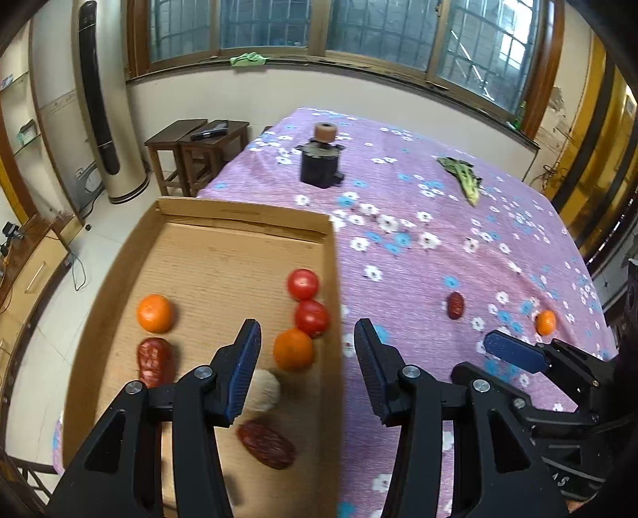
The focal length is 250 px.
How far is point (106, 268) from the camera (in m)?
1.08
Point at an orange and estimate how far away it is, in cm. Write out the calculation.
Location: (293, 353)
Edges: (273, 349), (313, 349)
Apparent size = 313 - 273 = 40 px
Physical size ≈ 3.0 cm
Distance from the camera = focal length * physical size / apparent size = 250 * 3.0 / 40 = 18.8 cm
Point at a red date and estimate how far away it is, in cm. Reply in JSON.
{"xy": [273, 450], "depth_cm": 12.5}
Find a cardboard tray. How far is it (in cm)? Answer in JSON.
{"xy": [222, 259], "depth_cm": 24.2}
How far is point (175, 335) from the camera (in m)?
0.18
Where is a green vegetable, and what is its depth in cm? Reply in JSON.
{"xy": [459, 168], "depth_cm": 44.8}
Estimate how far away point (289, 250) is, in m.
0.27
